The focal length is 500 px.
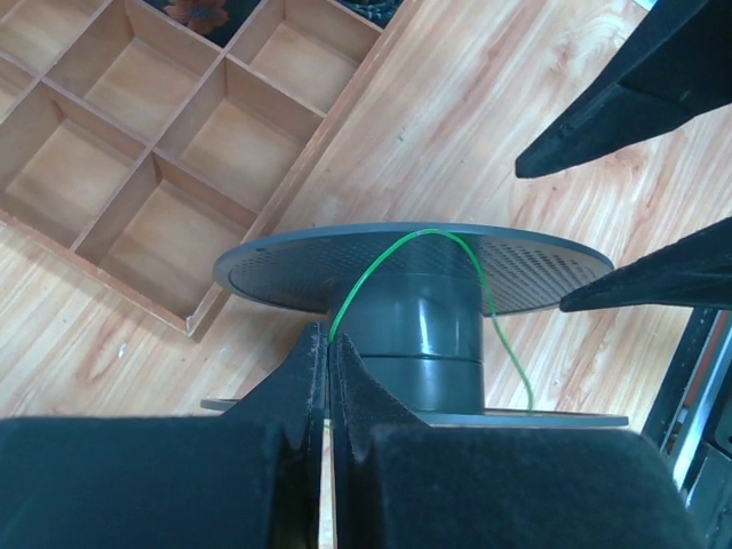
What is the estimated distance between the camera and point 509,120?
43.0 cm

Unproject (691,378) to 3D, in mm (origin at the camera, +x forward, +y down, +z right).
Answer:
(422, 85, 267)

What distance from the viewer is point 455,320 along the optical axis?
0.218 meters

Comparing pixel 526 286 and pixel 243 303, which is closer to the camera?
pixel 526 286

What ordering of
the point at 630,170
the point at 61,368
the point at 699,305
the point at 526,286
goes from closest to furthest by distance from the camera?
the point at 699,305, the point at 526,286, the point at 61,368, the point at 630,170

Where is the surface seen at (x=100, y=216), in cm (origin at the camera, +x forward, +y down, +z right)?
(29.0, -3.5, -16.3)

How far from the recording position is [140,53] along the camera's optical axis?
36.6 cm

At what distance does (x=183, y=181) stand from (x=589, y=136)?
0.251 meters

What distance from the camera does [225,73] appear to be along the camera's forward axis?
1.145ft

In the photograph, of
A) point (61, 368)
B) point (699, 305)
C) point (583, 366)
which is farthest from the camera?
point (583, 366)

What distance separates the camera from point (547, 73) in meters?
0.451

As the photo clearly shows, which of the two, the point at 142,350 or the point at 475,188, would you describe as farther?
the point at 475,188

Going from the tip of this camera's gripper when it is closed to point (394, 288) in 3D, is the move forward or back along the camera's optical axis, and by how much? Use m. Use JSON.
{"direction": "forward", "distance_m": 0.065}

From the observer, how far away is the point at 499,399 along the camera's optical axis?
372 mm

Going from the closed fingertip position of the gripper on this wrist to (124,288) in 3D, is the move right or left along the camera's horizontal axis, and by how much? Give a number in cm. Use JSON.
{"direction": "left", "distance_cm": 13.3}

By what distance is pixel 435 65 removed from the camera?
42.7cm

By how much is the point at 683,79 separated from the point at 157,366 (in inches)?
12.40

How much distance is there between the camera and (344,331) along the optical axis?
224mm

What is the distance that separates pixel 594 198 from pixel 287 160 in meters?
0.260

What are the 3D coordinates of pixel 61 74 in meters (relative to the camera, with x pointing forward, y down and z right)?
(0.314, -0.133, -0.203)

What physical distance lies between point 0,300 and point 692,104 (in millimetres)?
386

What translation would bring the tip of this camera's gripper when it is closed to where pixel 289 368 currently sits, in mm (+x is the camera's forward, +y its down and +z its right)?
(-41, 1, -5)

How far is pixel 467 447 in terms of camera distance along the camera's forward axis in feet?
0.111

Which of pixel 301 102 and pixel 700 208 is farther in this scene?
pixel 700 208

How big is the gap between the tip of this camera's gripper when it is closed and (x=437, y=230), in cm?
5.8

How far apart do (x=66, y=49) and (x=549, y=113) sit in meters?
0.379

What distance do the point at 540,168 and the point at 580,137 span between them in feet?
0.058
